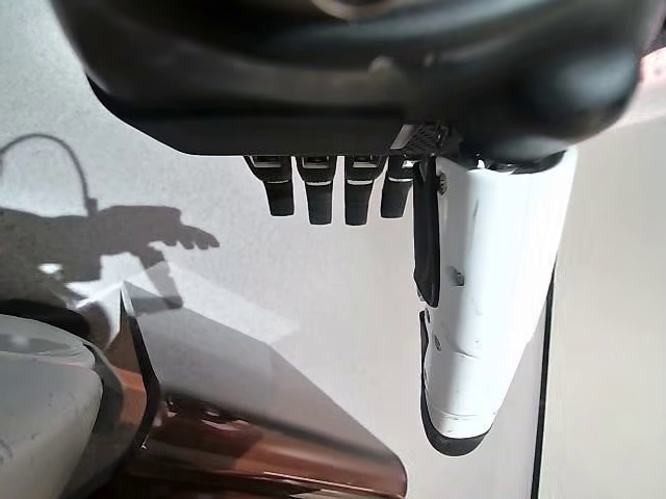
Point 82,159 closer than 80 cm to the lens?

yes

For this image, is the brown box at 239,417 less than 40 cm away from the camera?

yes

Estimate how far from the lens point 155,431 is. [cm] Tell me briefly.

Roughly 17.7 cm.

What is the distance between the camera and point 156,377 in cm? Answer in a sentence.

I'd say 20.5 cm.

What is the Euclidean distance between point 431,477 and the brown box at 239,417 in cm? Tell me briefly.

About 98.5 cm, straight-line.

